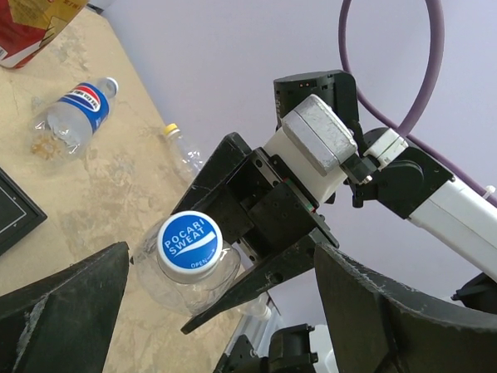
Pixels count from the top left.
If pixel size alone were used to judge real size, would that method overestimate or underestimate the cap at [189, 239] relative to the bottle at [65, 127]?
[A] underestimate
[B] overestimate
B

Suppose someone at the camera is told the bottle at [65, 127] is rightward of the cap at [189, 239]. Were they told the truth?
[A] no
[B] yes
A

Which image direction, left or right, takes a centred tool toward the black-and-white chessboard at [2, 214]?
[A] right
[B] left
B

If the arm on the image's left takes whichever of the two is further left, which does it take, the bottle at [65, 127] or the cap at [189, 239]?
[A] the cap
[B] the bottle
B

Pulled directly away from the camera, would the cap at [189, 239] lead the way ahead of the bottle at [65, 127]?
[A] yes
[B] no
B

